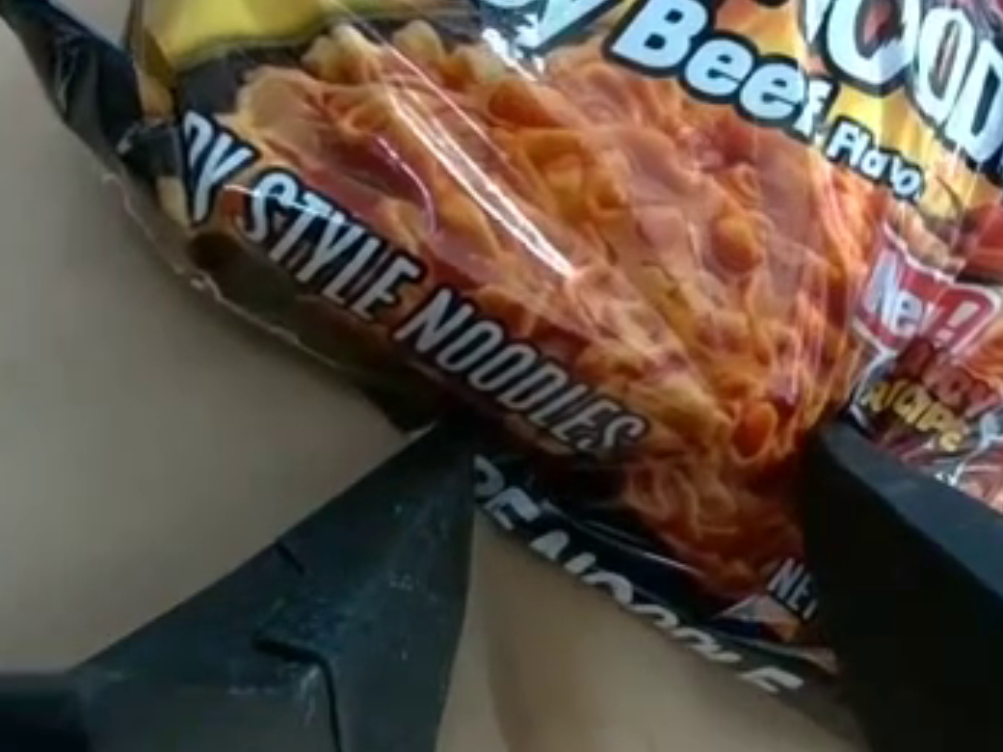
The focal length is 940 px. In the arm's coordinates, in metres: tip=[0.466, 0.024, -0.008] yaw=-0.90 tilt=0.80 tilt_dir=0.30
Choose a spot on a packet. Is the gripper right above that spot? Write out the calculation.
Packet: pixel (660, 241)
Going straight down, the gripper lands at: (655, 485)
Offset right in the picture ≈ -0.011 m
Offset up in the picture ≈ 0.017 m
Picture right, in the arm's axes = (cos(yaw), sin(yaw)) = (cos(-0.90), sin(-0.90)) = (0.622, -0.783)
Picture up, in the arm's axes = (-sin(yaw), cos(yaw)) = (0.783, 0.622)
Move = offset right · picture right + offset up · picture up = -0.011 · (0.622, -0.783) + 0.017 · (0.783, 0.622) = (0.006, 0.019) m
New position = tip + move = (0.466, 0.024) + (0.006, 0.019) = (0.472, 0.043) m
Length of the move = √(0.006² + 0.019²) = 0.01992 m
Lined up (within 0.02 m)? 0.01992 < 0.02, so yes
